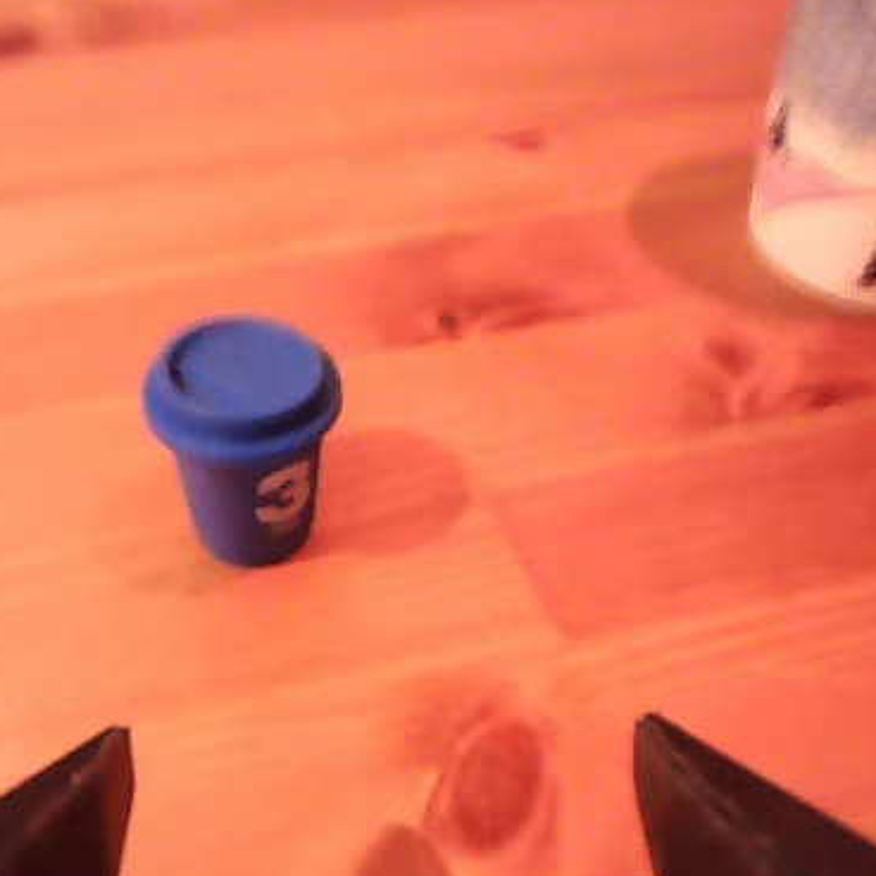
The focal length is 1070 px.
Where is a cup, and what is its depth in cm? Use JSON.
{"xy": [241, 393], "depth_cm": 17.7}
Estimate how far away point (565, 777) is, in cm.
17.8
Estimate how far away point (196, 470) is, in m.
0.19
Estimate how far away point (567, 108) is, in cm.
33.5
